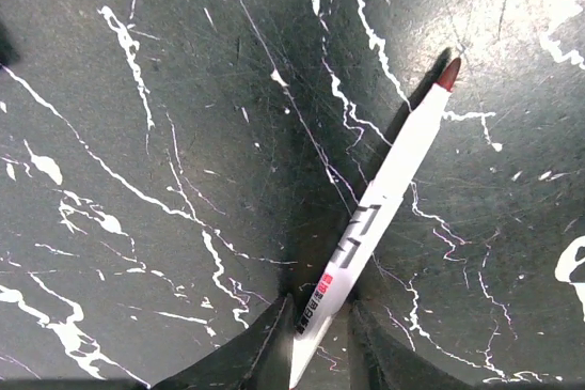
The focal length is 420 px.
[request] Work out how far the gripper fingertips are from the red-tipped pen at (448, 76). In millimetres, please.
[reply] around 85 millimetres
